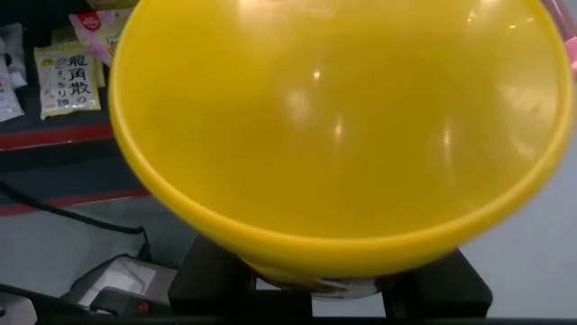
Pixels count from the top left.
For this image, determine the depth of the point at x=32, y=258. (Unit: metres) 1.039m
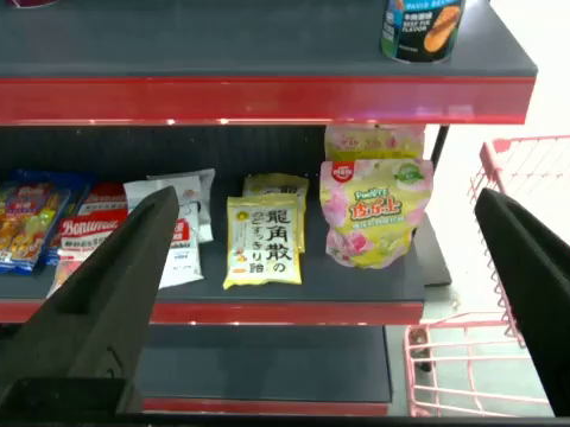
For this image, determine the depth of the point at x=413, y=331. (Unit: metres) 1.019m
